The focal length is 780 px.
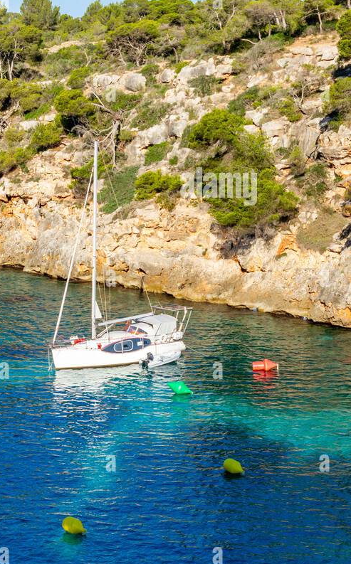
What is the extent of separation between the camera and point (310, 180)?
74095 mm

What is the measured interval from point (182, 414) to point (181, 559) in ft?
49.6

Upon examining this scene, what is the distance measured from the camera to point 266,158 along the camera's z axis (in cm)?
7367

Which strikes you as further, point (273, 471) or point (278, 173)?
point (278, 173)

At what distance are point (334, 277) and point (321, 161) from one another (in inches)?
604

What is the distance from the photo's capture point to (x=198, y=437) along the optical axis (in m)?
41.9

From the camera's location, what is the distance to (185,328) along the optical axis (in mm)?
61283

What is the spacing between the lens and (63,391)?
48.7 metres

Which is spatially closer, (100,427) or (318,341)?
(100,427)

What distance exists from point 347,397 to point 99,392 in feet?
49.5

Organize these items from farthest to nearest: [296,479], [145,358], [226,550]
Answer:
[145,358]
[296,479]
[226,550]

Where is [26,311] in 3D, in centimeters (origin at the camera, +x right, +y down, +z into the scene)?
(-1253, 247, 6696)

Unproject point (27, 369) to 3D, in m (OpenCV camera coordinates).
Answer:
(-9.70, 5.70, 52.43)

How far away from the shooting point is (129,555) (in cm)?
3058

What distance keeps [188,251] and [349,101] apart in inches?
838

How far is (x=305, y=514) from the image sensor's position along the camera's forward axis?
110 ft

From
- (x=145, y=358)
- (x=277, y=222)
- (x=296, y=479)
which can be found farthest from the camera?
(x=277, y=222)

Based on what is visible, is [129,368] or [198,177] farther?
[198,177]

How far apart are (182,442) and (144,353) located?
1292 centimetres

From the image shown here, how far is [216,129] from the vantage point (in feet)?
249

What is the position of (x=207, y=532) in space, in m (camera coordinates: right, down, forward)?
(1.32, 10.04, 32.20)

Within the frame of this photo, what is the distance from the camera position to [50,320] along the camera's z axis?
64072 mm

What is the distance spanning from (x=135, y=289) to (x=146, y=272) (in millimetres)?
2012
